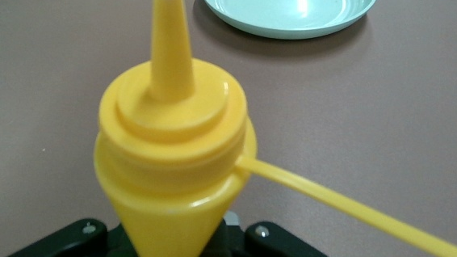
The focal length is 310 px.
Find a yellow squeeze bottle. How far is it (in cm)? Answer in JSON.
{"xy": [175, 135], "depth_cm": 7.3}
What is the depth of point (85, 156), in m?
0.240
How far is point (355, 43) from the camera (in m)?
0.311
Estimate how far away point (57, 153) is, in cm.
24.2
